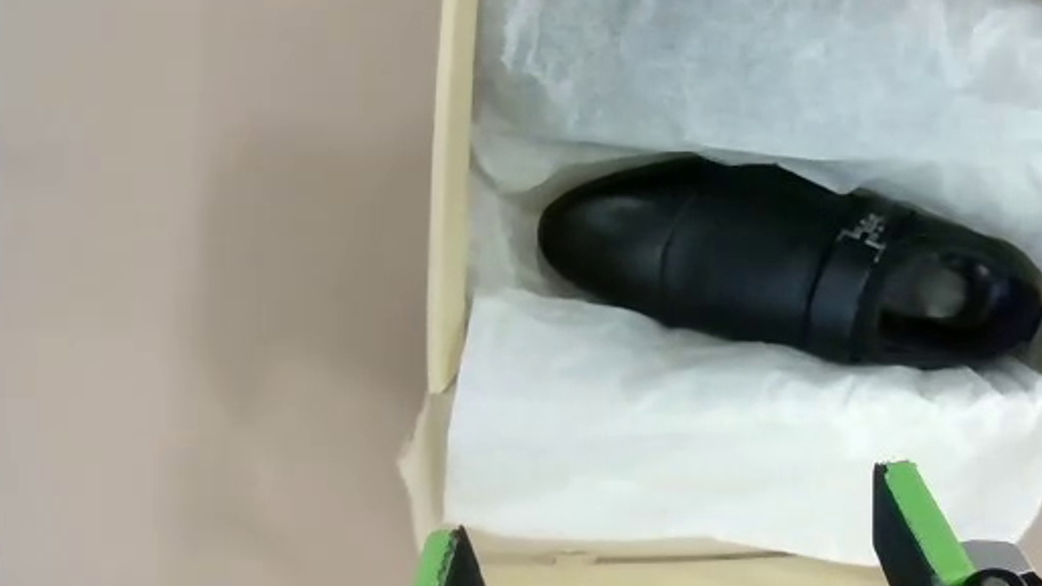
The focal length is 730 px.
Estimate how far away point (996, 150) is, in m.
0.30
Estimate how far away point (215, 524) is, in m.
0.42
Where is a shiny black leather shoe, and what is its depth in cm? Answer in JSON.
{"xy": [750, 253], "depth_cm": 33.2}
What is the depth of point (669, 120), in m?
0.30
